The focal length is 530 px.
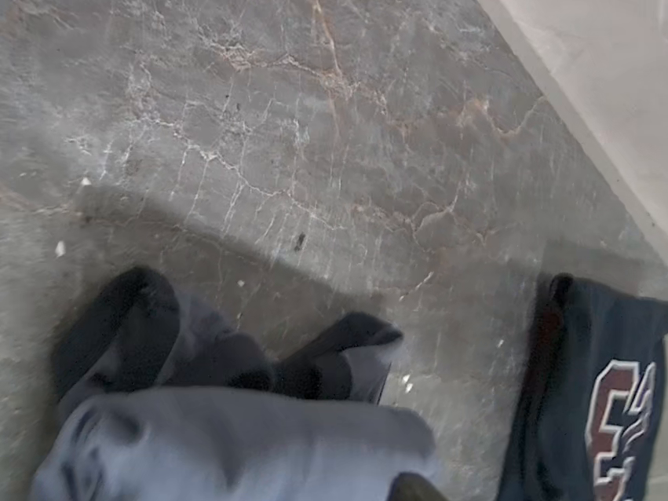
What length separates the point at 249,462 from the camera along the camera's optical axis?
163mm

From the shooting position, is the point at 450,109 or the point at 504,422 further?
the point at 504,422

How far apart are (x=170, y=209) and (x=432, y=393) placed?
229 mm

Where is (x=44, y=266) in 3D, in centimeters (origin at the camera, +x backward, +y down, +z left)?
(-16.5, 0.6, 10.0)

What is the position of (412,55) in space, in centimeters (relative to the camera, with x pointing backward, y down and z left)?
(-30.2, -9.9, -3.8)

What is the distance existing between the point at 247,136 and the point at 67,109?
0.267ft

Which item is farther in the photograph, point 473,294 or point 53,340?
point 473,294

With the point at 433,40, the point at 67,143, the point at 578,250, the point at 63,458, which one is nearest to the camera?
the point at 63,458

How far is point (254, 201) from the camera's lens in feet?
0.76

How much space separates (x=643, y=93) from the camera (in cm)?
45.4

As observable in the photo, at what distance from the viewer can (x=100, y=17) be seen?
0.549 ft

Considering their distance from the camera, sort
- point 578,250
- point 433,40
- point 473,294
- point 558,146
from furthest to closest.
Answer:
point 578,250, point 558,146, point 473,294, point 433,40

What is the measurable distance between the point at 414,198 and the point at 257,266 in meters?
0.12

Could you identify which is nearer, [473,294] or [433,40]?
[433,40]

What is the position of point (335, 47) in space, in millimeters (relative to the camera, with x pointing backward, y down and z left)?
(-257, -91, 1)

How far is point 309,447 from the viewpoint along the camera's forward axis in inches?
7.29

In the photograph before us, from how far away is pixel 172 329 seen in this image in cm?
19.0

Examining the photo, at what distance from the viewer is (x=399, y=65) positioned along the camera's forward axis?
29.5 cm

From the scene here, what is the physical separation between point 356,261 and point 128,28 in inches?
6.43

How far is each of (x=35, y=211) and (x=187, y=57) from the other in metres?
0.08

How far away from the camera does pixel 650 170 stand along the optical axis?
0.56 meters

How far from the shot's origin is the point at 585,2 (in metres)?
0.38

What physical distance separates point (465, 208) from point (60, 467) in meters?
0.28
